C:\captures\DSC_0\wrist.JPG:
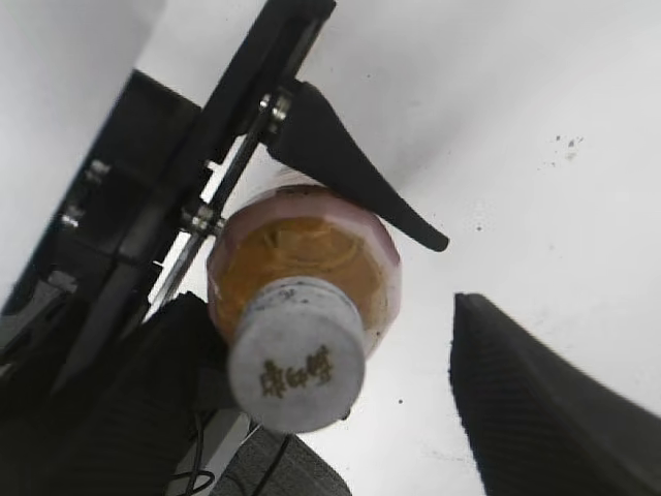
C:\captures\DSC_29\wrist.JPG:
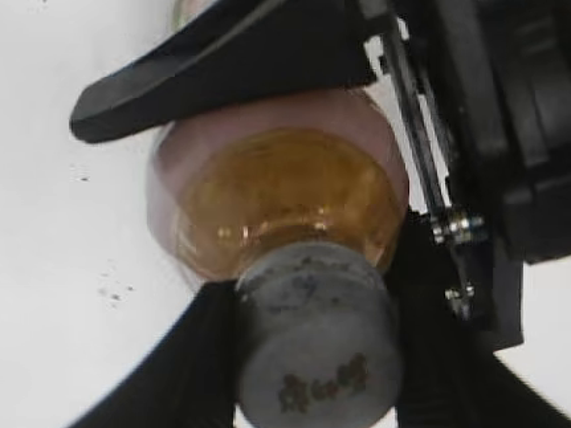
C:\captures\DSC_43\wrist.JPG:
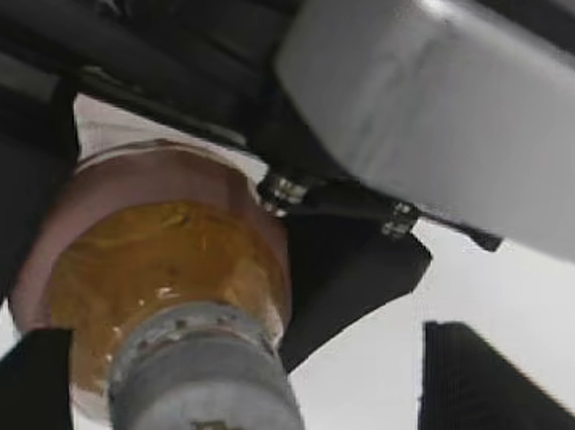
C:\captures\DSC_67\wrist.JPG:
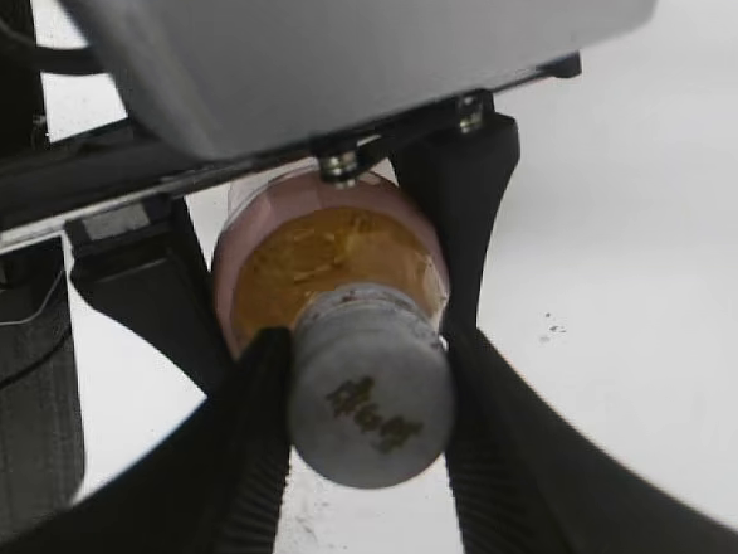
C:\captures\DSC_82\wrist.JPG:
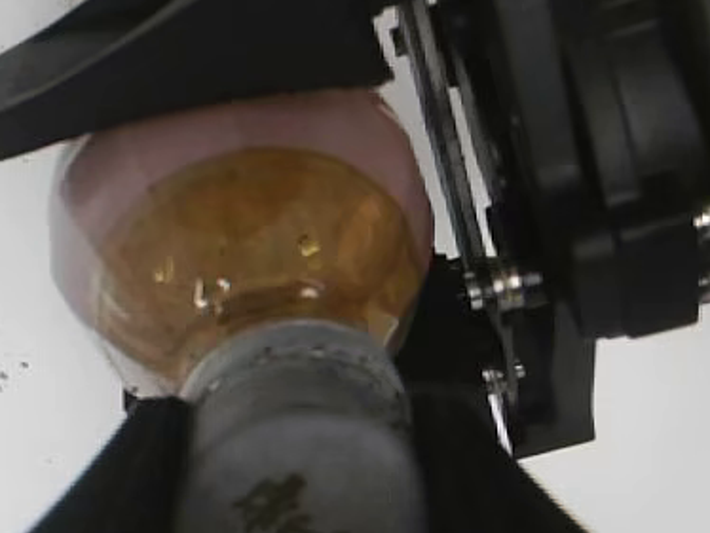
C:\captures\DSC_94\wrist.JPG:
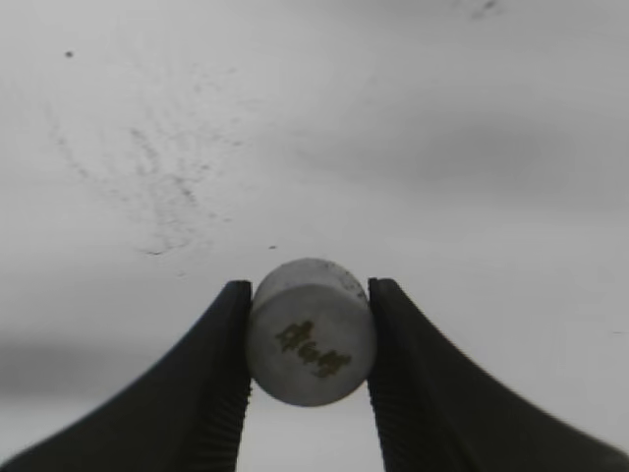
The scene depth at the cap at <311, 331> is 0.099 m.
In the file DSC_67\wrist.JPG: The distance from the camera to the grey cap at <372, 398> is 0.102 m.
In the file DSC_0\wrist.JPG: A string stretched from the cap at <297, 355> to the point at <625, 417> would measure 0.056 m.
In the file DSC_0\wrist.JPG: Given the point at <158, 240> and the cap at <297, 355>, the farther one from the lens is the point at <158, 240>.
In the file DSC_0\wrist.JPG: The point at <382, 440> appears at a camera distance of 0.344 m.
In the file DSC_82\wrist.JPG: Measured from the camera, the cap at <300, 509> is 0.101 m away.
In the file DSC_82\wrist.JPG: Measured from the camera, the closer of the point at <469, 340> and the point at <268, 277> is the point at <268, 277>.
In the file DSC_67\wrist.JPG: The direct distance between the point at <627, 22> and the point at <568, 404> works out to 0.332 m.
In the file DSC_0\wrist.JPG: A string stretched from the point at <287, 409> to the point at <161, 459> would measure 0.025 m.
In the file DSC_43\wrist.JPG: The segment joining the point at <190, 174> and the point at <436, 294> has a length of 0.248 m.
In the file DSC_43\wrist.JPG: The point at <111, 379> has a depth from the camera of 0.129 m.
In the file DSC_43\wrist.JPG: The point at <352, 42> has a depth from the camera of 0.082 m.
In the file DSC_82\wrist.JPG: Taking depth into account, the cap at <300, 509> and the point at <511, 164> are 0.062 m apart.
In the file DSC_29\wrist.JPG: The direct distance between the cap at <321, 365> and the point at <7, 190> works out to 0.260 m.
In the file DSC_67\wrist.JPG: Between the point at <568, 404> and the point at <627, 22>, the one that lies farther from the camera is the point at <568, 404>.
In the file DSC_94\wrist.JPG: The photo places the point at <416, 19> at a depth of 0.232 m.
